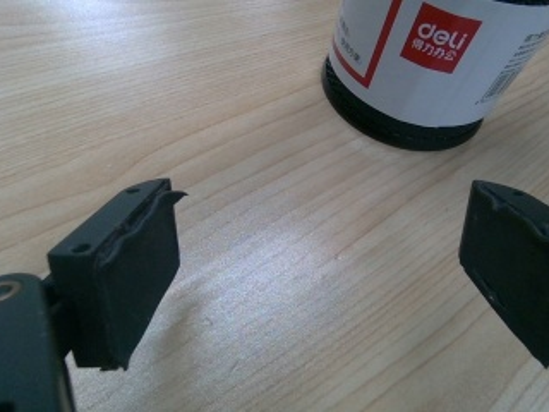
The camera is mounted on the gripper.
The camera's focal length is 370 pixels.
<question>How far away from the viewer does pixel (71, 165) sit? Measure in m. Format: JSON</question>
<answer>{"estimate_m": 0.147}</answer>
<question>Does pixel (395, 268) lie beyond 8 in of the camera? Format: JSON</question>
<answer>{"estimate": false}</answer>
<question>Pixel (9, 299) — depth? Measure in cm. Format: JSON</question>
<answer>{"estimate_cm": 6.4}</answer>
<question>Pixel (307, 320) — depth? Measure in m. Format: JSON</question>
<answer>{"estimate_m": 0.122}</answer>
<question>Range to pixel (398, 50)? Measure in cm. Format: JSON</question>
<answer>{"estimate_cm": 13.4}</answer>
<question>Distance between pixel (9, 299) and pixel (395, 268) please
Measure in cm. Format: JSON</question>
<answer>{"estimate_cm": 11.3}</answer>
